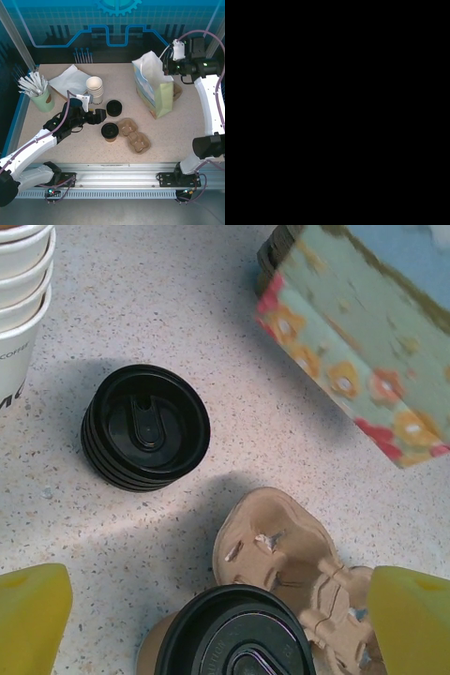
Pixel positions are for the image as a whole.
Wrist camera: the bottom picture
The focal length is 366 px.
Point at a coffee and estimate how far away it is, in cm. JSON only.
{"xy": [233, 638], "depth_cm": 17.7}
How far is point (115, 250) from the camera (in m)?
0.392
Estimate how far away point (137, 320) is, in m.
0.367
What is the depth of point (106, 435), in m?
0.242
